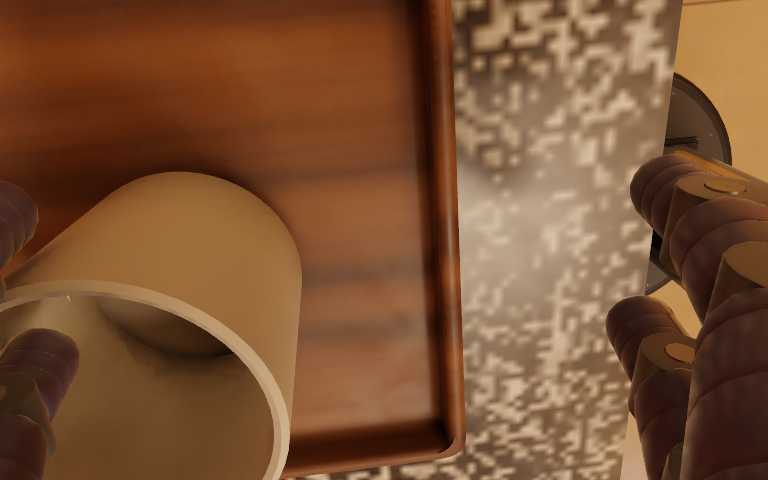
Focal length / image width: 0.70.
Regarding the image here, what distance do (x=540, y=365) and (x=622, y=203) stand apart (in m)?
0.087

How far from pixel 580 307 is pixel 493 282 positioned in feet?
0.148

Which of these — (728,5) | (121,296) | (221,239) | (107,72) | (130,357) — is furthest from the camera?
(728,5)

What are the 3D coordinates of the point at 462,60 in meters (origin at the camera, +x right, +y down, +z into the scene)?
(0.029, -0.067, 0.201)

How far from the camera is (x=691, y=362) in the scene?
13.3cm

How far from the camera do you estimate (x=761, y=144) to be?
144.4 centimetres

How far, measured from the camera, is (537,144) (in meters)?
0.217

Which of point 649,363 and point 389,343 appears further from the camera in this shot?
point 389,343

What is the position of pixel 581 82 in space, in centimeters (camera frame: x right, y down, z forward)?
(7.6, -6.1, 20.8)

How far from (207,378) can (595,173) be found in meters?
0.180

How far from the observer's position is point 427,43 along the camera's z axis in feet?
0.584

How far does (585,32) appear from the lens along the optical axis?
201 millimetres

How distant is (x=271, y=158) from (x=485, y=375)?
14.6 centimetres

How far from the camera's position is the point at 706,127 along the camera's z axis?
1.137 meters

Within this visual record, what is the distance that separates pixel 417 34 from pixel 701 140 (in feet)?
3.855

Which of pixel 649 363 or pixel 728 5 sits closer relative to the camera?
pixel 649 363

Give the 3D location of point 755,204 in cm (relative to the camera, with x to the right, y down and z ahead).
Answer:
(7.4, -0.7, 10.9)

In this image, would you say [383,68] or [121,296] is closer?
[121,296]

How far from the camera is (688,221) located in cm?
11.2

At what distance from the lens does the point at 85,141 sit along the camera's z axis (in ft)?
0.641

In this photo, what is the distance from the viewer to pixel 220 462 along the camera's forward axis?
0.176 metres

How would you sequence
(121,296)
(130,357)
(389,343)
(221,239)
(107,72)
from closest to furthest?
(121,296), (221,239), (107,72), (130,357), (389,343)

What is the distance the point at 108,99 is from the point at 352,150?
0.087 m
